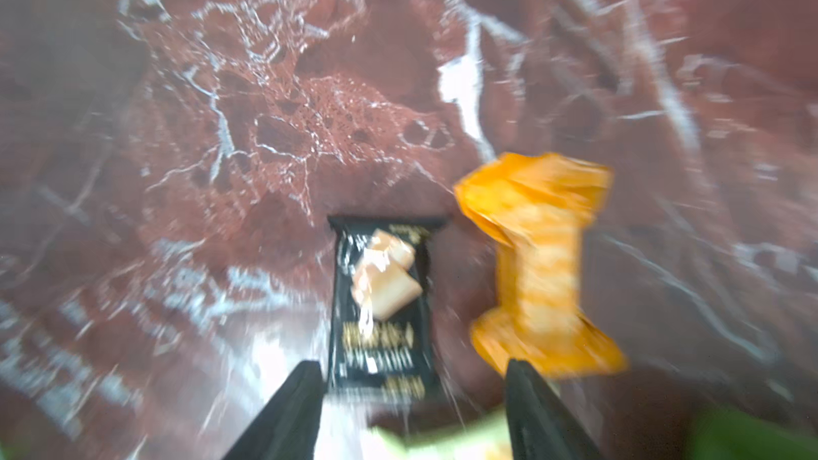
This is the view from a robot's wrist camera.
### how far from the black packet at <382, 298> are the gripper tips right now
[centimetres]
5 cm

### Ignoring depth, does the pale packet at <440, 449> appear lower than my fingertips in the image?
yes

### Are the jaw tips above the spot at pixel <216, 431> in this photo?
yes

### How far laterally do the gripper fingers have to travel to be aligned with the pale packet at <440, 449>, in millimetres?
10 mm to the right

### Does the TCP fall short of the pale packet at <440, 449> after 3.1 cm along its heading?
no

